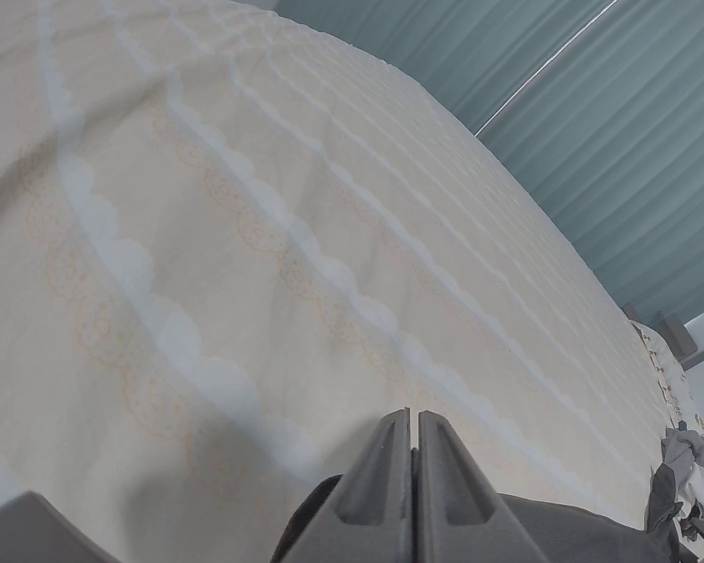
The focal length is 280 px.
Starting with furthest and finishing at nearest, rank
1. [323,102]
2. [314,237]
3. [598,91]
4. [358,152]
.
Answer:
1. [598,91]
2. [323,102]
3. [358,152]
4. [314,237]

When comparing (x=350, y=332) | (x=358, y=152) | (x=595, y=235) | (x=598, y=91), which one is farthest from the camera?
(x=595, y=235)

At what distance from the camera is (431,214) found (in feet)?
0.830

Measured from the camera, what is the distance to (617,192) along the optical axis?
0.923 metres

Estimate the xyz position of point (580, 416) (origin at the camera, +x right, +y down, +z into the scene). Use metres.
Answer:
(0.216, 0.138, 0.195)

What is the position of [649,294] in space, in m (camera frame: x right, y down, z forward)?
(1.708, 0.089, 1.023)

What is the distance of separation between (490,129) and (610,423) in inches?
53.95

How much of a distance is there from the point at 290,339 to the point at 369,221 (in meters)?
0.106

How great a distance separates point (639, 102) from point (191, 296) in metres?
1.677

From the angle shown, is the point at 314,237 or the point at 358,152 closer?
the point at 314,237

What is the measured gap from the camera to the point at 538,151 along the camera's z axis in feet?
3.498

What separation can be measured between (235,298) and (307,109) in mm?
214

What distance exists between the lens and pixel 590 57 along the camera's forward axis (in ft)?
2.351

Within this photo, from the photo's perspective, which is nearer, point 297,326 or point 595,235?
point 297,326

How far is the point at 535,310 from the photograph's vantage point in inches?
10.61

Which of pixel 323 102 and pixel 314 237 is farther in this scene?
pixel 323 102

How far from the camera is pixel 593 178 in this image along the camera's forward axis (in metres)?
0.965

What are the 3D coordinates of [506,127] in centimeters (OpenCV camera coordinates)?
(72.8, -77.2, 109.8)

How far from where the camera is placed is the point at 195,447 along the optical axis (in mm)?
75

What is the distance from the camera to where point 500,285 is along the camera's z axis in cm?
24.9

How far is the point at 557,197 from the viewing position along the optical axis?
1.111 metres

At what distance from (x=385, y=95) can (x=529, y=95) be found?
106.2cm

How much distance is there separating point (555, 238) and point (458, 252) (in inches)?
25.84
